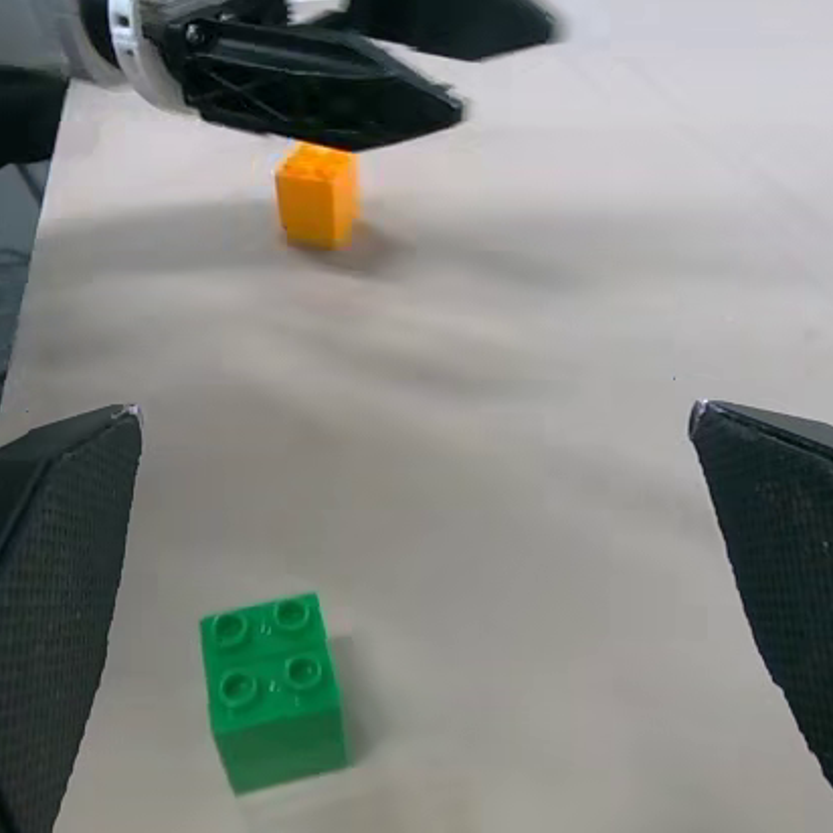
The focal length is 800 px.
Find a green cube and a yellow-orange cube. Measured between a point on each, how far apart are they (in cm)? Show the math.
Green cube: pixel (275, 688), depth ≈ 18.4 cm
Yellow-orange cube: pixel (316, 197), depth ≈ 36.4 cm
Gap in the image plane ≈ 14.8 cm
Depth gap = 36.4 − 18.4 = 18.0 cm
Total distance = √(gap in the image plane² + depth gap²) = √(14.8² + 18.0²) = 23.3 cm
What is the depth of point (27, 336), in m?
0.348
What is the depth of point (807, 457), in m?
0.077
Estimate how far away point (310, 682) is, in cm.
18.3
